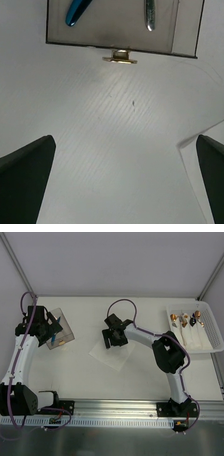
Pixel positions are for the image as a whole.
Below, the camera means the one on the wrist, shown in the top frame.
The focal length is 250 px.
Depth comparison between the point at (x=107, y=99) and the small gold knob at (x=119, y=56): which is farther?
the point at (x=107, y=99)
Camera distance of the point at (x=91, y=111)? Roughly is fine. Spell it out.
thirty-two centimetres
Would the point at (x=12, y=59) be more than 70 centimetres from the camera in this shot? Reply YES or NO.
NO
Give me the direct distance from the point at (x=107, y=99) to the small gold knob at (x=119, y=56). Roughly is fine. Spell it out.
seven centimetres
